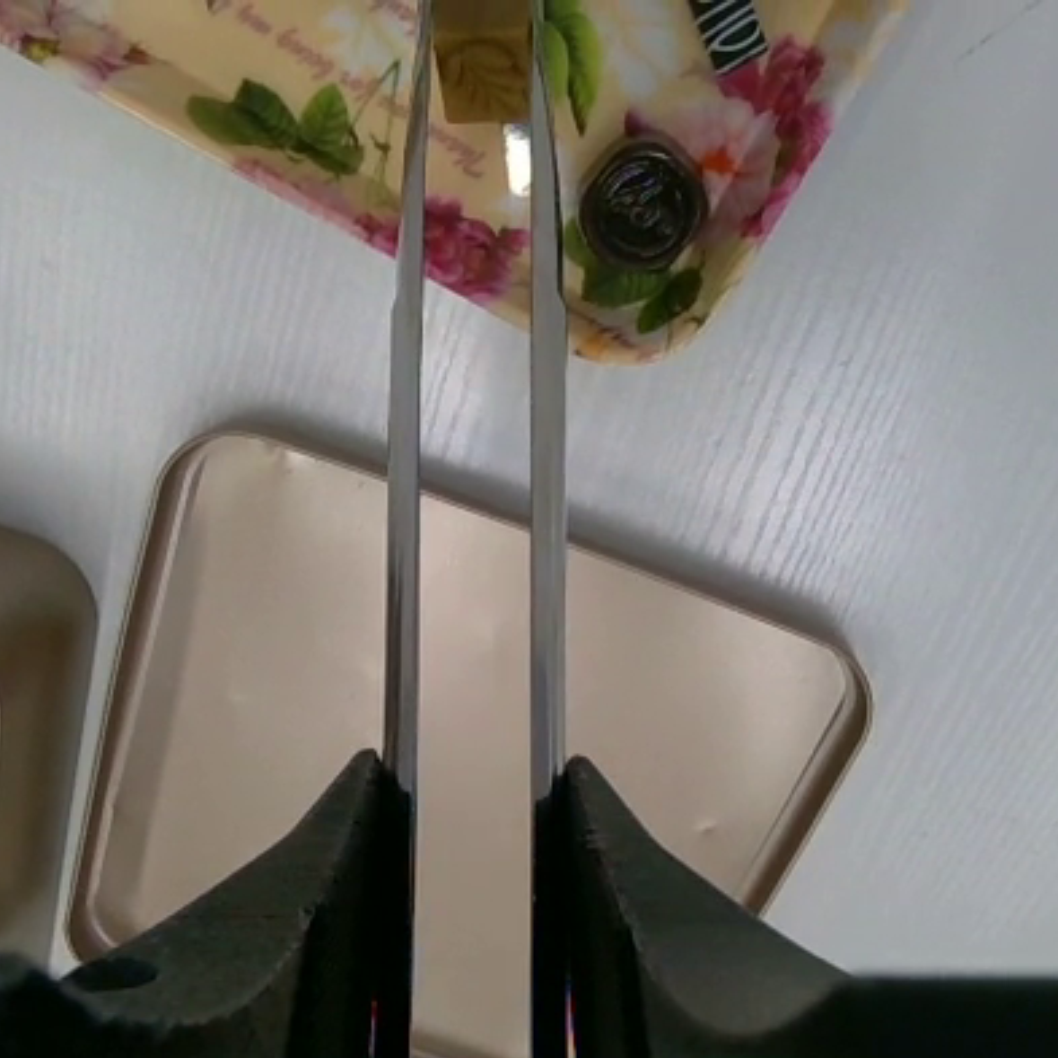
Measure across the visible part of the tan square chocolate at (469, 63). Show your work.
Actual size ~ 1.9 cm
Edge pixels: (434, 63), (529, 63)
Apparent size = 529 - 434 = 95 px
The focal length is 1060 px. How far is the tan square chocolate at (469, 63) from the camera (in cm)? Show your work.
Depth = focal length * actual size / apparent size = 1060 * 1.9 / 95 = 21.2 cm
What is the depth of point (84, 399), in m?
0.26
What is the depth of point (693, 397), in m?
0.24
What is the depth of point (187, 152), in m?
0.23
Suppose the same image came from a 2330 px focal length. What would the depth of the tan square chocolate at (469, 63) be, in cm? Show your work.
Depth = focal length * actual size / apparent size = 2330 * 1.9 / 95 = 46.6 cm
